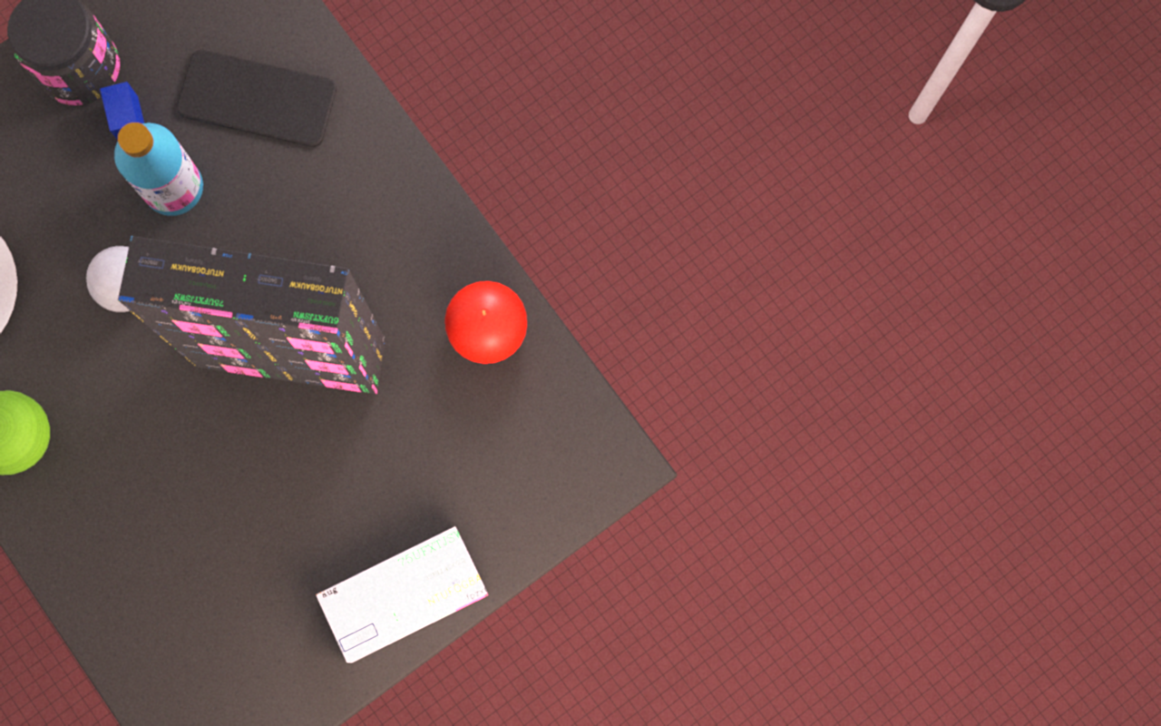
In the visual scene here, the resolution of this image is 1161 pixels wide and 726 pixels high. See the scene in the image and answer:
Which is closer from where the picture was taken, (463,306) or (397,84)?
(463,306)

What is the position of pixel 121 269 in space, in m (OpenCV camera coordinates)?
(-0.444, -0.091, 1.567)

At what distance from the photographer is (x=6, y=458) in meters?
1.532

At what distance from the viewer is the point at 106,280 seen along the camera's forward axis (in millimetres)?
1565

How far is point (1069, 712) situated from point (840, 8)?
1110mm

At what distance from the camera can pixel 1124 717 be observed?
231.5 centimetres

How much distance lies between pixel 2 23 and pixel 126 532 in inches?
48.44

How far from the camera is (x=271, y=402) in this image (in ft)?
5.276

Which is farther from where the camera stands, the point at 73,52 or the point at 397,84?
the point at 397,84

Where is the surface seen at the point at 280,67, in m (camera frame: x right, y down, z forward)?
(-0.309, -0.304, 1.667)

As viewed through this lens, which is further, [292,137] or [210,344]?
[292,137]

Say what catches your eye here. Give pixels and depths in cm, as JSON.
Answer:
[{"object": "box", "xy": [255, 313], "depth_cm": 132.6}]

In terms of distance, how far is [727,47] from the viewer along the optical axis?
250.3 cm

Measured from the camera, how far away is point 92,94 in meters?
1.645

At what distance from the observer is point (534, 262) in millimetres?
2434

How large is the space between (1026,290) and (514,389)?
1110mm

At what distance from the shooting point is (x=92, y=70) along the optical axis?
5.270ft

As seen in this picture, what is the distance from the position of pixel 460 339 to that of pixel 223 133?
1.127ft
